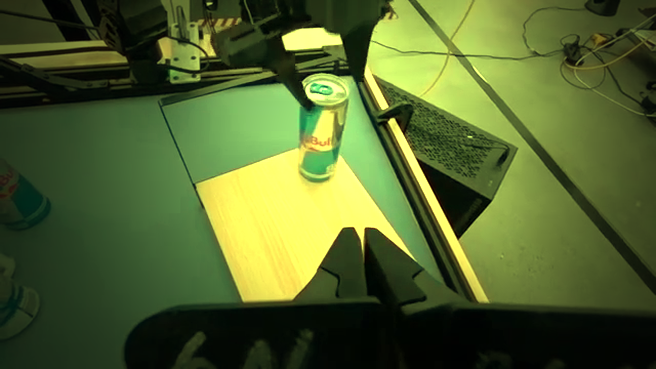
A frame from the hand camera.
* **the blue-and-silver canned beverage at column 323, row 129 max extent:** 130mm
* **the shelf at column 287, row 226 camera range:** 405mm
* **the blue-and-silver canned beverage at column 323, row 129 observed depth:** 358mm
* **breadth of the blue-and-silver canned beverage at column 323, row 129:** 48mm
